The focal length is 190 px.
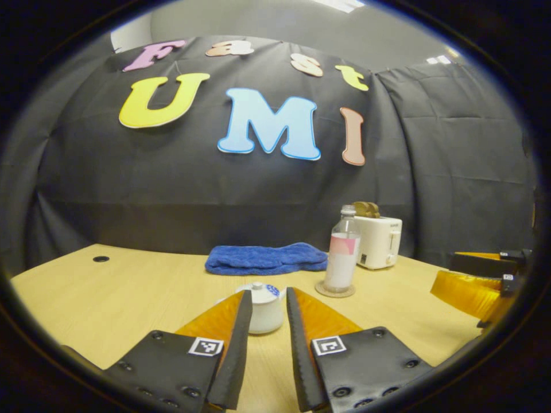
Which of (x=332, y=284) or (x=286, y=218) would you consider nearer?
(x=332, y=284)

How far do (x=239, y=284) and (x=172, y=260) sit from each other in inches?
10.02

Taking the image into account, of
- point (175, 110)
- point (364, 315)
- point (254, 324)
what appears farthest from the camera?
point (175, 110)

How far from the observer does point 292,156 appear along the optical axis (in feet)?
2.15

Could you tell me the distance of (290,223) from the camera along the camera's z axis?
0.67 m

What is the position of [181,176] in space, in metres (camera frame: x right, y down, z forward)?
(-0.311, -0.116, 0.547)

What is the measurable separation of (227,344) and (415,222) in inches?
37.30

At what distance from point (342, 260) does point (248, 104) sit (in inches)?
26.64

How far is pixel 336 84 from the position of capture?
727 mm

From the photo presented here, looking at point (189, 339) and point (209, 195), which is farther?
point (209, 195)

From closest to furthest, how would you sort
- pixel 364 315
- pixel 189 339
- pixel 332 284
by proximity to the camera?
pixel 189 339
pixel 364 315
pixel 332 284

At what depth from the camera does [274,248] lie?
63.5 cm

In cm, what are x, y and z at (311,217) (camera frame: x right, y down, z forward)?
(13.9, 4.6, 69.6)

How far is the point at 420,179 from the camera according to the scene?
0.67 metres

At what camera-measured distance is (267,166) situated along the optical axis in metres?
0.63

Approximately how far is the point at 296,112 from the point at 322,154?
8.89 inches

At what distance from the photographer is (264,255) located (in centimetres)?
54.3

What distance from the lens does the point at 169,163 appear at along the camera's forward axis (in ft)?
1.74

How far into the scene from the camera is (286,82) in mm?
654

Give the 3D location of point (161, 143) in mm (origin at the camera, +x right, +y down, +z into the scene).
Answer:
(-394, -256, 516)

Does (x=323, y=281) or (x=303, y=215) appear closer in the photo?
(x=323, y=281)

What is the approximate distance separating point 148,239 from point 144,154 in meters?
0.34

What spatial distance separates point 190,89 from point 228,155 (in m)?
0.38
